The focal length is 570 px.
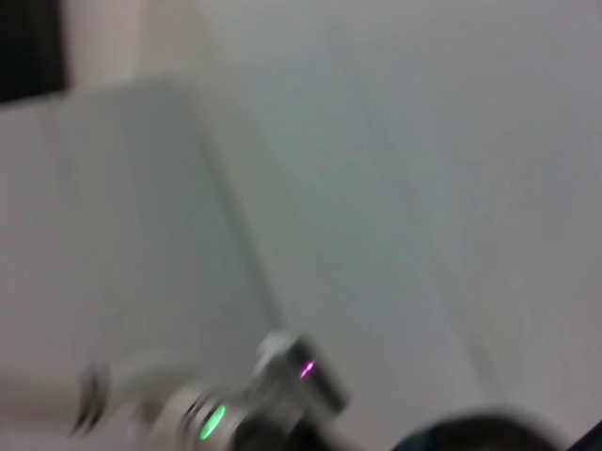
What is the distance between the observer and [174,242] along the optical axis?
5.043ft

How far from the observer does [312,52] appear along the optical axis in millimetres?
866

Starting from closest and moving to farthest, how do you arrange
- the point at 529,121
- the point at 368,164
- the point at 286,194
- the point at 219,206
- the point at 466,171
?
the point at 529,121
the point at 466,171
the point at 368,164
the point at 286,194
the point at 219,206

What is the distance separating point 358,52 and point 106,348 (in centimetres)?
106.2

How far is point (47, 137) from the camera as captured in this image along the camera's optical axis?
1.529 metres

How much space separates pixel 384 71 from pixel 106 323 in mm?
1064

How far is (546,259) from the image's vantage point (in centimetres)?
59.7

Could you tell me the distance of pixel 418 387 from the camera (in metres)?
0.919

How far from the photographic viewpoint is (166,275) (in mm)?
1519

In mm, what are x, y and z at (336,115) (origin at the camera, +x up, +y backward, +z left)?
(171, -864, -44)

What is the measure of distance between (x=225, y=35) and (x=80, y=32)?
78.25 inches

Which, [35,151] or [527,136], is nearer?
[527,136]

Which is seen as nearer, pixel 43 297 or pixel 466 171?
pixel 466 171

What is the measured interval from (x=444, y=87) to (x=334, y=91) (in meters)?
0.237

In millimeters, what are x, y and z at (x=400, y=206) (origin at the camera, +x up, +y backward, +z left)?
(30, -796, -130)

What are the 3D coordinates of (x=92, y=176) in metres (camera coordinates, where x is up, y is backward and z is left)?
(0.138, -1.532, 0.573)

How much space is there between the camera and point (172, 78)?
1620 millimetres

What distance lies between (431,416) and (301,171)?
46.9cm

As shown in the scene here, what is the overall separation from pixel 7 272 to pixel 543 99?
1361 millimetres

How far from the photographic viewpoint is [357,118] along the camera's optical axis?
817mm

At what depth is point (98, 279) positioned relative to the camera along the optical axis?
148.9 centimetres

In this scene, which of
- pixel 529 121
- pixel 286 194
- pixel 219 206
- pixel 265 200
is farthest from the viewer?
pixel 219 206

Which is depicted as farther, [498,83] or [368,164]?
[368,164]
